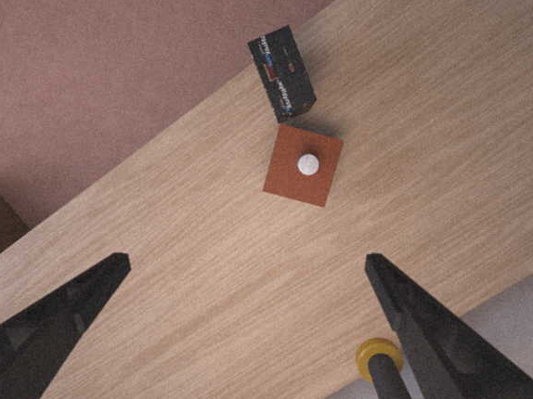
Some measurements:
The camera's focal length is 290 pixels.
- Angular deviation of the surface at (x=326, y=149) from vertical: 90 degrees
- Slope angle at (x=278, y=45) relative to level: 0 degrees
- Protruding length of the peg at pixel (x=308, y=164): 0.042 m
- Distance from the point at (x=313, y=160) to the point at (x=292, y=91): 0.099 m
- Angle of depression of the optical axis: 79 degrees
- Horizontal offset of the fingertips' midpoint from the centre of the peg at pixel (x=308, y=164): 0.052 m
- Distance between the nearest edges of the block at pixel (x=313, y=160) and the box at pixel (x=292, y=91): 0.005 m
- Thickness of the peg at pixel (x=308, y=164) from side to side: 0.029 m
